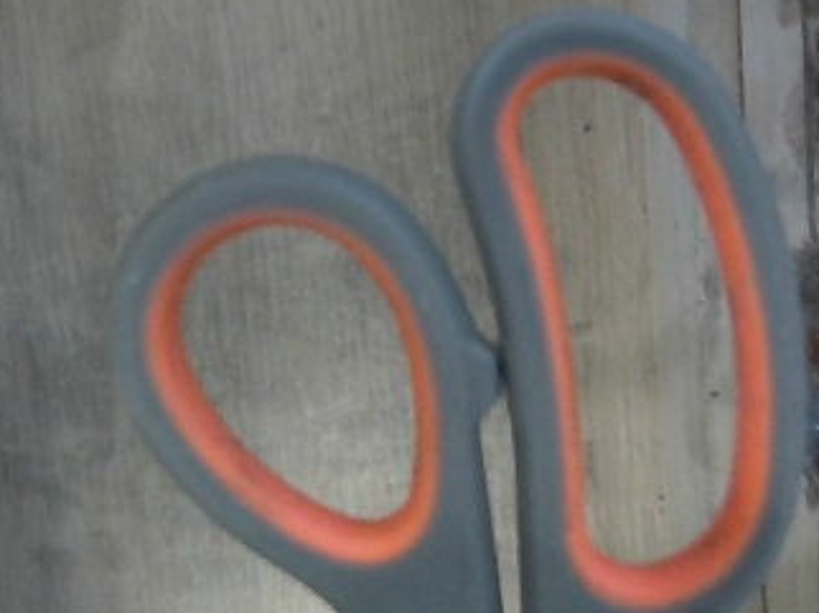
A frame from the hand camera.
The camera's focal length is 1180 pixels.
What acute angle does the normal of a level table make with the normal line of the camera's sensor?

9°.

